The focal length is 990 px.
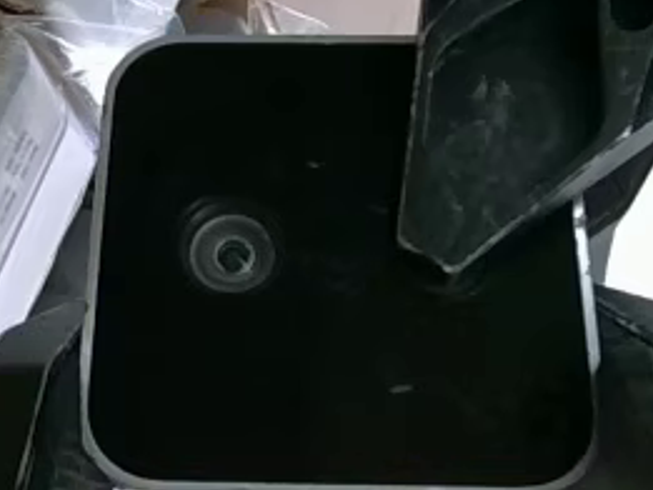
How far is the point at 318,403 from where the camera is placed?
0.279ft

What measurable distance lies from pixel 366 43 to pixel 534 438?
3.8cm

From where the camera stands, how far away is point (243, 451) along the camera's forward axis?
0.084 metres

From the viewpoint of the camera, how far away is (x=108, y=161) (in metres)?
0.094

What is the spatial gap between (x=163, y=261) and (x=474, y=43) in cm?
3.3

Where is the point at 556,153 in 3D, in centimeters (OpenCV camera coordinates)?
(1.9, -0.8, 8.4)

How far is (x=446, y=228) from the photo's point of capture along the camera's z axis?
0.087 meters

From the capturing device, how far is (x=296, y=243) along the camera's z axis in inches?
3.51

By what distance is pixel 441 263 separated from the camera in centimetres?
8.8

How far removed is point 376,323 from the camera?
0.087 metres

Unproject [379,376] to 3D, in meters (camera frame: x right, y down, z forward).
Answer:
(0.004, 0.011, 0.086)

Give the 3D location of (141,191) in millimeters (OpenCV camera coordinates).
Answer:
(-17, -5, 92)

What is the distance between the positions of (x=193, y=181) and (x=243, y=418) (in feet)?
0.074

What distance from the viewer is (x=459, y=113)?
8.7 centimetres

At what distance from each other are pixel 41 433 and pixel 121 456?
0.011 meters

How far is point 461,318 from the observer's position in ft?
0.287
